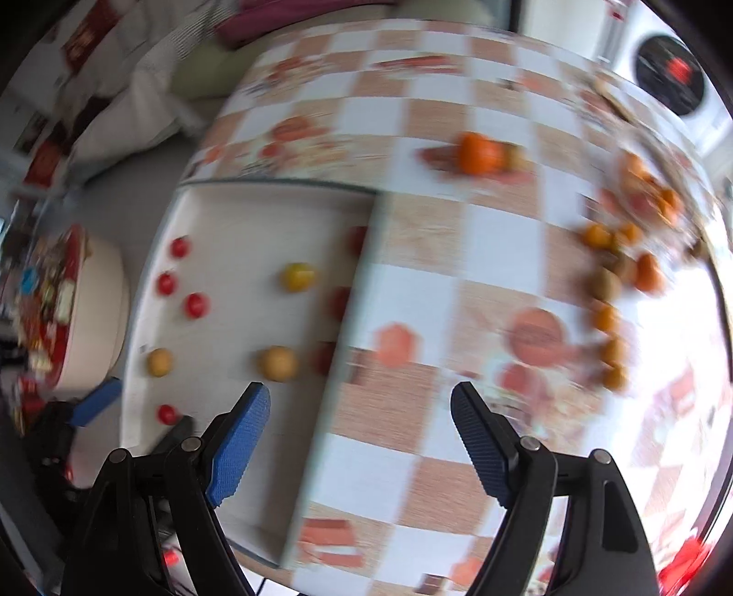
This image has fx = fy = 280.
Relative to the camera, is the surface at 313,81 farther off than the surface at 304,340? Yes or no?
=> yes
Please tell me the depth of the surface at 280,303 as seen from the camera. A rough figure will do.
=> 21cm
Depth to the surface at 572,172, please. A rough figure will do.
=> 18cm
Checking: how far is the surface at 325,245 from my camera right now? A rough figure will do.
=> 21cm
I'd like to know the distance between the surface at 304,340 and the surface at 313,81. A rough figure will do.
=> 32cm
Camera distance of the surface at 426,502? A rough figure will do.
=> 17cm
